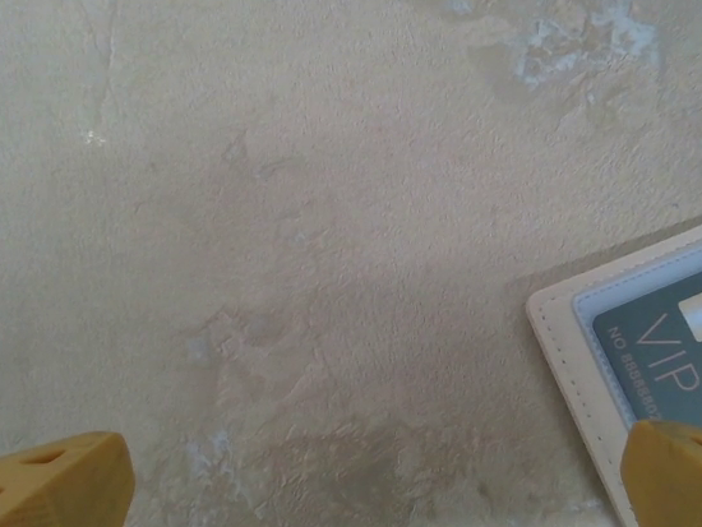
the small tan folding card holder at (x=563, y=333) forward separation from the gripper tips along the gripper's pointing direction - 4.6 centimetres
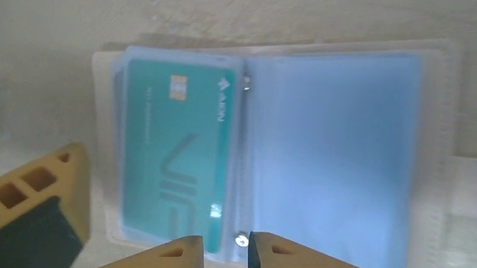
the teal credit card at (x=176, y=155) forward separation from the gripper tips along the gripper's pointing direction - 6.8 centimetres
